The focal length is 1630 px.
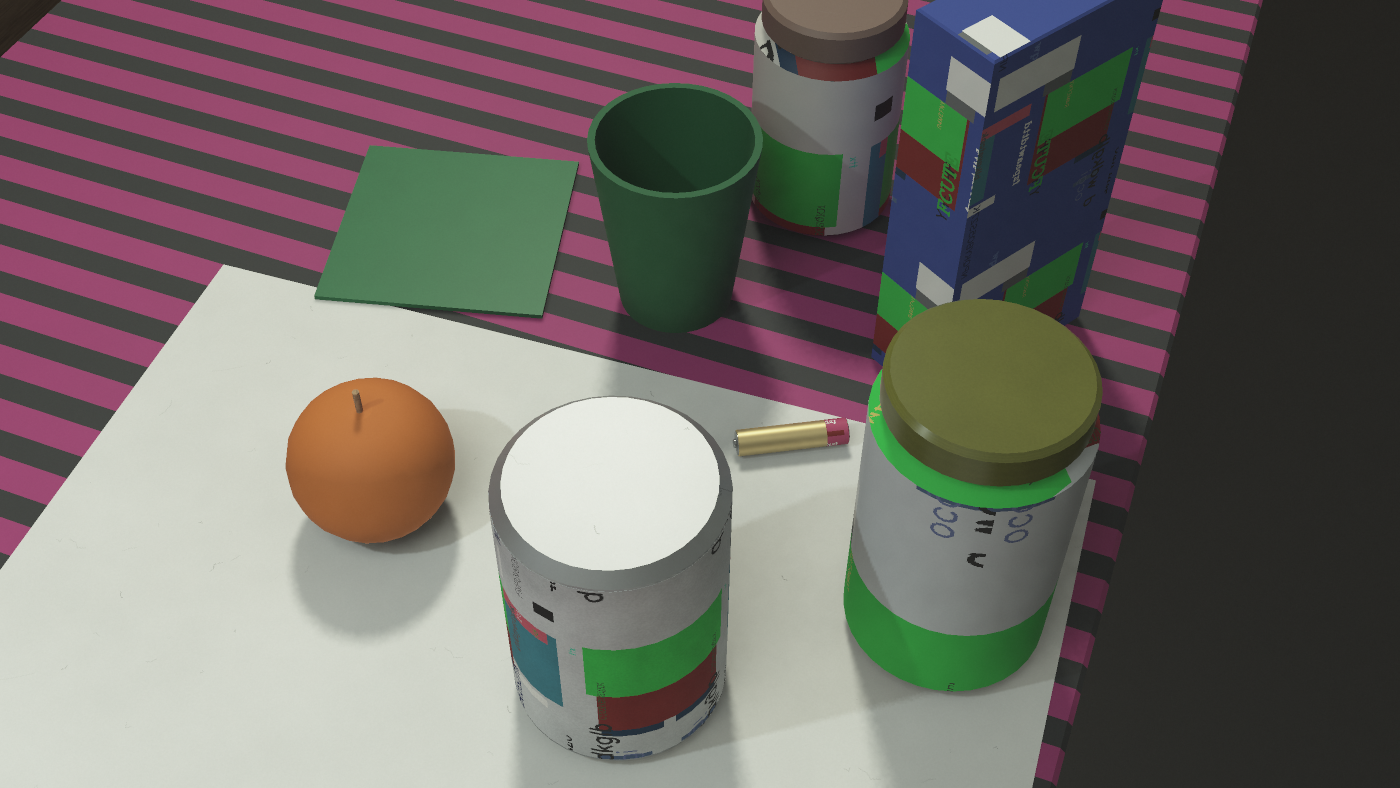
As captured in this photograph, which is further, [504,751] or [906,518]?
[504,751]

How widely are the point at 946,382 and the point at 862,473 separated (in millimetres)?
51

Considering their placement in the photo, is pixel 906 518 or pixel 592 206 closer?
pixel 906 518

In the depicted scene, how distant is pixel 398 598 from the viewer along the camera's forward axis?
0.594m

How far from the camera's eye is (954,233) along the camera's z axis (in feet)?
1.917

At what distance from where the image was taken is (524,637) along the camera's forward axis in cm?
51.2

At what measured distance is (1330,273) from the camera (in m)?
2.037

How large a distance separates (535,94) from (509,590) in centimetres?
34.9

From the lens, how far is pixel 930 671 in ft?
1.823

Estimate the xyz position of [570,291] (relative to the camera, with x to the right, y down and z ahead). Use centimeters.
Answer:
(-5.5, -4.4, 69.6)

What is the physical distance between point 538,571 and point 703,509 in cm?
5.2

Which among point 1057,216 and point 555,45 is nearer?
point 1057,216

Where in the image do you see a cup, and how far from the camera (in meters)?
(675, 231), 0.626 meters

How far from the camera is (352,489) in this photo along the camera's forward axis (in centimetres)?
57.0

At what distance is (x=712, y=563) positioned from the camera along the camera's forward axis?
48.9 cm

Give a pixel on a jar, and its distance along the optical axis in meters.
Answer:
[828, 110], 0.659 meters

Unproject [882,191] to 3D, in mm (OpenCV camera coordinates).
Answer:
(79, -88, 710)

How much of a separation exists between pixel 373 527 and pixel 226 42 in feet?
1.110

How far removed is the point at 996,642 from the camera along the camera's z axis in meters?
0.543
